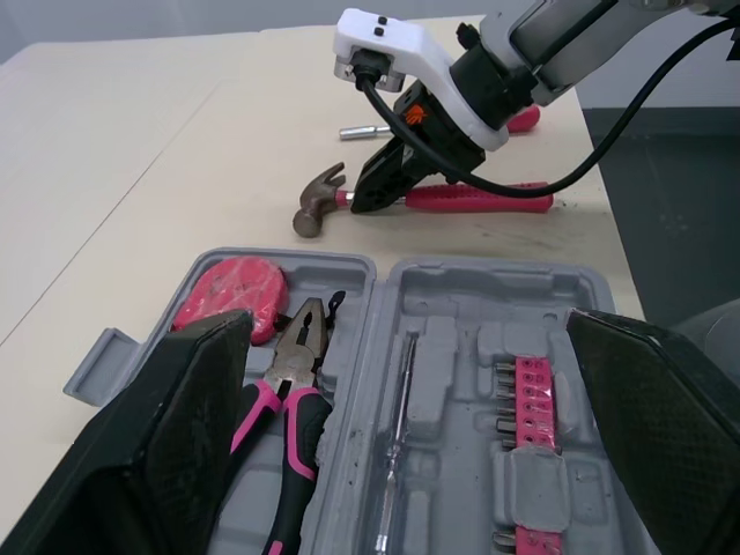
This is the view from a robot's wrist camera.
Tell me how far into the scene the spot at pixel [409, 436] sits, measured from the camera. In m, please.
0.205 meters
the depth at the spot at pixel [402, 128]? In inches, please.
9.5 inches
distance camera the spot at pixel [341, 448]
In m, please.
0.201 meters
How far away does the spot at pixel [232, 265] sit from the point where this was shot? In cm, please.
28.6 centimeters
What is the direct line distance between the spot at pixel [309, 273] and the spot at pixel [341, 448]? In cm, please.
11.9 centimeters
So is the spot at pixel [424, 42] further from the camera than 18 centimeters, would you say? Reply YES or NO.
YES
